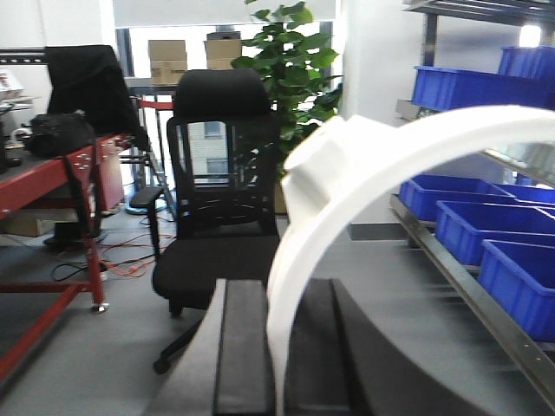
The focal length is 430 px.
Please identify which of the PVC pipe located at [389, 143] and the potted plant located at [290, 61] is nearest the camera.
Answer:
PVC pipe
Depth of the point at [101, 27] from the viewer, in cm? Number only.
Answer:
304.6
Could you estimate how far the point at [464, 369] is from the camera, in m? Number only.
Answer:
1.601
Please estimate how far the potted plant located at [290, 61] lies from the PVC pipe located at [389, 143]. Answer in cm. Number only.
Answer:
281.4
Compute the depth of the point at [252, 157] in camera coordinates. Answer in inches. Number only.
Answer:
71.7
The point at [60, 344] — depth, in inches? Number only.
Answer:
70.6
